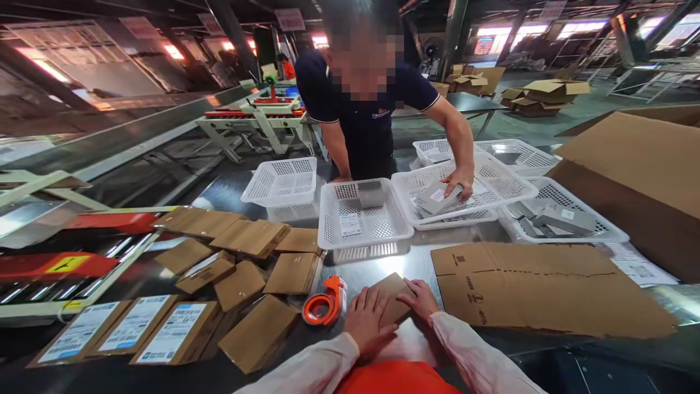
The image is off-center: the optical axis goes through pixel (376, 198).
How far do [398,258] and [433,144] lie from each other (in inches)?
64.97

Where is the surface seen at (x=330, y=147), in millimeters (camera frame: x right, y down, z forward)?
(-210, -311, 796)

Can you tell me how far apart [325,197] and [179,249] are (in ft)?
1.805

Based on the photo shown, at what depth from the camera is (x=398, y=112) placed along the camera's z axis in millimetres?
2210

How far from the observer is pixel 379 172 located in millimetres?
1269

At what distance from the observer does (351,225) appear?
28.63 inches

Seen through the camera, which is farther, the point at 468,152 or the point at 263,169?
the point at 263,169

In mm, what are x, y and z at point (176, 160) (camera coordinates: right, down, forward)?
(-2892, -724, 2509)

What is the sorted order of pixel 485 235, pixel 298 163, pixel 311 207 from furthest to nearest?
pixel 298 163, pixel 311 207, pixel 485 235

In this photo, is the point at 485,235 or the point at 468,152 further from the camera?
the point at 485,235

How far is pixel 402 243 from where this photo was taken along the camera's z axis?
67.1 cm

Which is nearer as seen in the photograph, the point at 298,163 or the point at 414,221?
the point at 414,221

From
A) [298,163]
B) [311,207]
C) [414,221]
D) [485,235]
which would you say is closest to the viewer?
[414,221]

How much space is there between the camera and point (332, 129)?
0.748 m

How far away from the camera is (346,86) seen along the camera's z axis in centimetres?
49.2

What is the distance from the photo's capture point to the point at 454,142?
2.039 feet

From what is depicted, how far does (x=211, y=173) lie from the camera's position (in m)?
2.426

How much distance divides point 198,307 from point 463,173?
3.041 feet

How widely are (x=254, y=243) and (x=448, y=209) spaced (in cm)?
69.6

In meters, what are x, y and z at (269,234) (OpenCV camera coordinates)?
(-0.364, 0.165, 0.594)

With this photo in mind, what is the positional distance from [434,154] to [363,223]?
2.515 ft

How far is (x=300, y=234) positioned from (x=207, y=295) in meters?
0.399

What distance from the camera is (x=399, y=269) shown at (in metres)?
2.042
